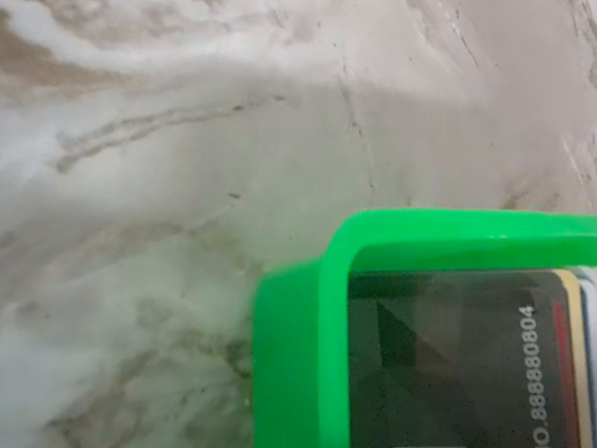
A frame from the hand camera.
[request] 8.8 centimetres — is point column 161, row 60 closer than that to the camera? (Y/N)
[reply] N.
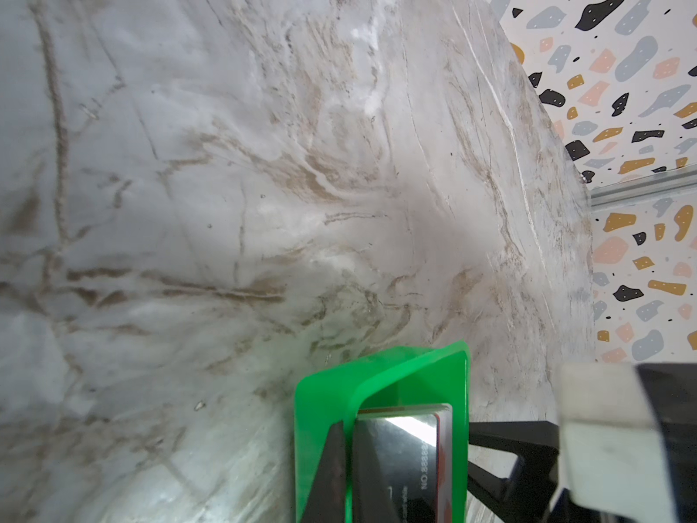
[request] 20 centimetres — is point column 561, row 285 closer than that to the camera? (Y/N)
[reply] N.
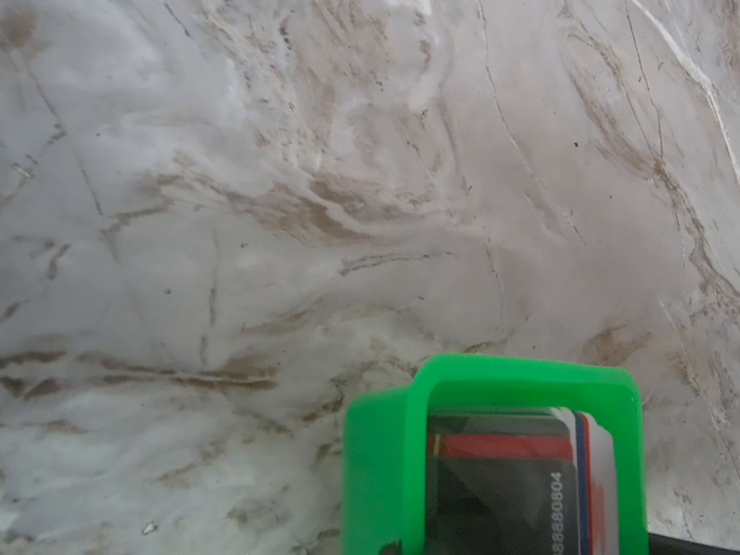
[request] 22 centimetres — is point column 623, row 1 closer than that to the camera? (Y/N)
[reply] N.
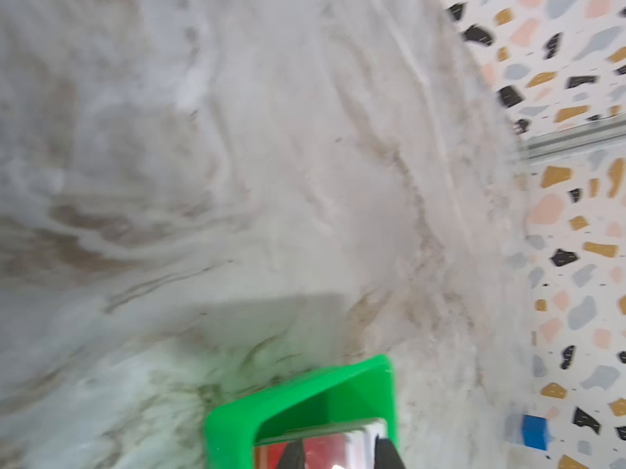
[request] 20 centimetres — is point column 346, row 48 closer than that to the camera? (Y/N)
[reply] N.
